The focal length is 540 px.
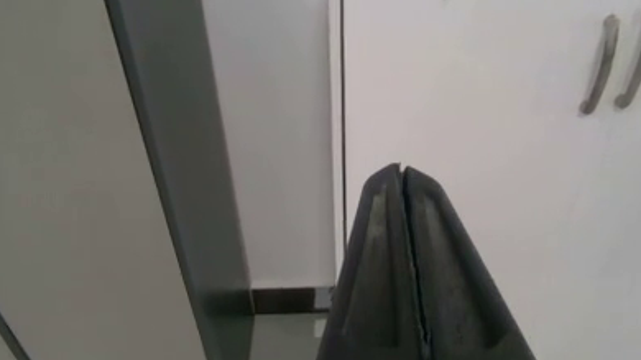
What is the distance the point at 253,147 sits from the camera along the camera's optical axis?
0.84 meters

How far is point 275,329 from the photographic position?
1.01 metres

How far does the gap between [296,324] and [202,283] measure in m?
0.38

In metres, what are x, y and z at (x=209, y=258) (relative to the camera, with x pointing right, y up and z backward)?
(-0.145, -0.104, -0.713)

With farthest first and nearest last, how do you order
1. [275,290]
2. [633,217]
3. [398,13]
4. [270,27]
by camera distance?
[275,290] → [270,27] → [633,217] → [398,13]

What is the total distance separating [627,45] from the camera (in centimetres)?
46.3

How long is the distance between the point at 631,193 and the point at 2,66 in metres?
0.62

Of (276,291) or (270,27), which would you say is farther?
(276,291)

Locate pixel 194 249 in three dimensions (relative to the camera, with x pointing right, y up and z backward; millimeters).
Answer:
(-150, -83, -654)

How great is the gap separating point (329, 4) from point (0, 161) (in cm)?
34.8

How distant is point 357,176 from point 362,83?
9.8 centimetres

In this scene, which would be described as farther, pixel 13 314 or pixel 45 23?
pixel 13 314

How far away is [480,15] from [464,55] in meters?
0.04

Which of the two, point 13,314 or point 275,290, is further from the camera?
point 275,290

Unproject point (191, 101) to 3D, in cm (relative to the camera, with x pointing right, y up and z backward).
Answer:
(-15.0, 9.2, -64.8)

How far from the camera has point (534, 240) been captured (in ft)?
1.94

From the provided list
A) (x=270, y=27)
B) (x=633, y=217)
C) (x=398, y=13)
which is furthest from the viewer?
(x=270, y=27)

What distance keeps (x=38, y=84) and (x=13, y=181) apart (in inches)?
4.63

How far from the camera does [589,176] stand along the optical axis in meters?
0.54

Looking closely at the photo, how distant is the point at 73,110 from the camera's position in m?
0.50

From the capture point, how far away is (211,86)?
73.8cm

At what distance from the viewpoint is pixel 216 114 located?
76.8cm

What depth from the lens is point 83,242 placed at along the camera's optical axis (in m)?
0.59
